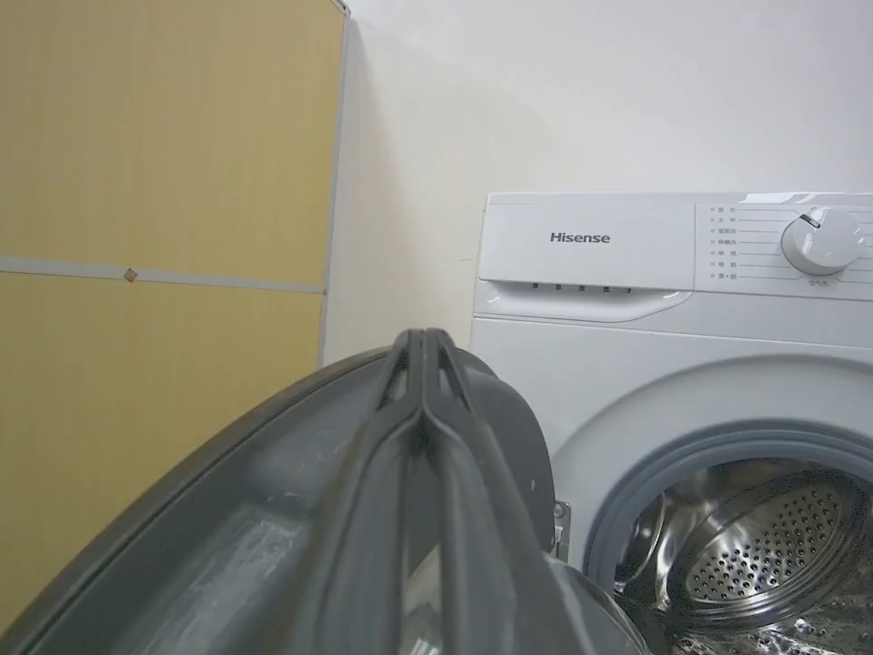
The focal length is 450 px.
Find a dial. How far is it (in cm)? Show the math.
Pixel: (823, 242)
Opposite edges: (781, 241), (862, 241)
Size in the image = 862 - 781 = 81 px
True size ≈ 6.3 cm
Distance from the camera = focal length · true size / size in the image = 450 · 6.3 / 81 = 35.0 cm
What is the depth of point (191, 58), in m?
0.684
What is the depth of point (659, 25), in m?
0.838
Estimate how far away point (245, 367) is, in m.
0.895
